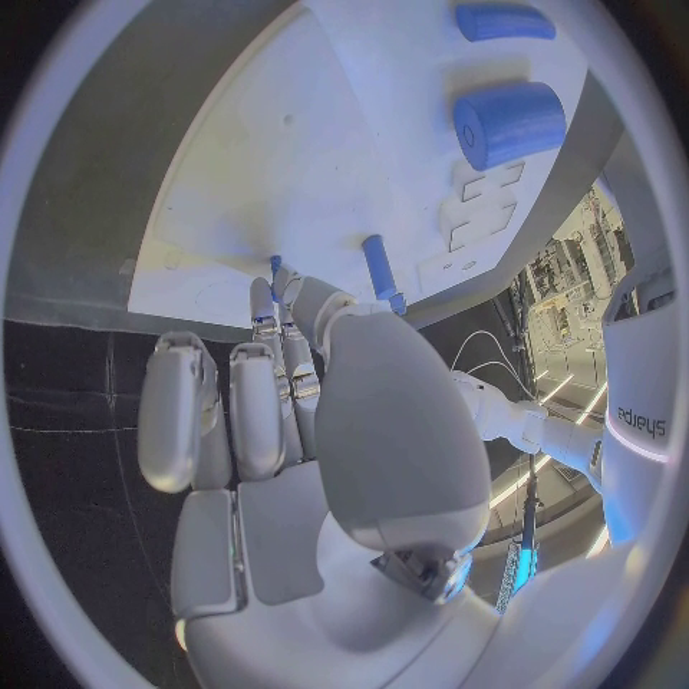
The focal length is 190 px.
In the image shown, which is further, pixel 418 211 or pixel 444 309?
pixel 444 309

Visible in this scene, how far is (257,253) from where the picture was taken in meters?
0.133

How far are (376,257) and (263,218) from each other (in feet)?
0.262

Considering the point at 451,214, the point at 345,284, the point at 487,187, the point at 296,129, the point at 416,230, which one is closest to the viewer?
the point at 296,129

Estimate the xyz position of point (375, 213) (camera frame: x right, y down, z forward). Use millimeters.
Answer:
(28, -78, 130)

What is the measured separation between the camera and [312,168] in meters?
0.088

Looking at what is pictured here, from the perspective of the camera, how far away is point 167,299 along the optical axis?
137 millimetres

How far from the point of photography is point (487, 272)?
1.036 ft

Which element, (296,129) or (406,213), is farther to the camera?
(406,213)

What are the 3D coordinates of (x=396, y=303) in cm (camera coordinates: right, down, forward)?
(8.5, -4.6, 26.6)

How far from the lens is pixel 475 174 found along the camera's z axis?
0.307 ft

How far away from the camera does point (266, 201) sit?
3.84 inches

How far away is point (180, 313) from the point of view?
0.165 meters

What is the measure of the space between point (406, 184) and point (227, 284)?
0.523 feet

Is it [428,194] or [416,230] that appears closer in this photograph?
[428,194]

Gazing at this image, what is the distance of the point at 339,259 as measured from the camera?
172 mm

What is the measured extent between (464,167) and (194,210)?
0.573ft

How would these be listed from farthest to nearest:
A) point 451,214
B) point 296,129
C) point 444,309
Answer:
point 444,309
point 451,214
point 296,129

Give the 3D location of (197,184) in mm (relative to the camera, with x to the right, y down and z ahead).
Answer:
(-71, -65, 70)

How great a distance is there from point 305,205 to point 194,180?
6.6 centimetres

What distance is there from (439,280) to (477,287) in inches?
9.28

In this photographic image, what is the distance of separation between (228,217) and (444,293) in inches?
16.18

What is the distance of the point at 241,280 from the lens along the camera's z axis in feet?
0.514
